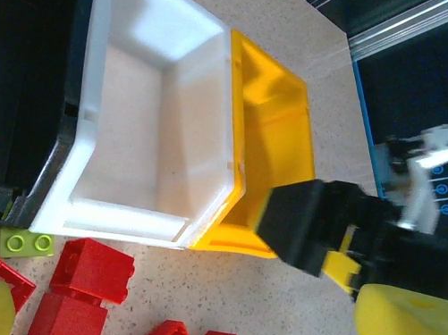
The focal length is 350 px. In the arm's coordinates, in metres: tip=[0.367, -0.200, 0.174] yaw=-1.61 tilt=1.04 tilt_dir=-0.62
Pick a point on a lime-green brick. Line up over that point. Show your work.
Lime-green brick: at (27, 242)
Going straight down, the gripper lands at: (0, 293)
Error right in the picture ≈ 0.004 m
Error up in the picture ≈ 0.029 m
Picture right, in the arm's axes = (cos(yaw), sin(yaw)) = (cos(-1.61), sin(-1.61)) = (-0.039, -0.999)
Picture up, in the arm's axes = (-sin(yaw), cos(yaw)) = (0.999, -0.039)
Move = error right × picture right + error up × picture up = 0.004 × (-0.039, -0.999) + 0.029 × (0.999, -0.039) = (0.029, -0.005) m
Target = tip + move = (0.367, -0.200) + (0.029, -0.005) = (0.396, -0.205) m
Length of the move = √(0.029² + (-0.005)²) = 0.029 m
Lined up before the move (within 0.02 m)? 0.029 ≥ 0.02, so no
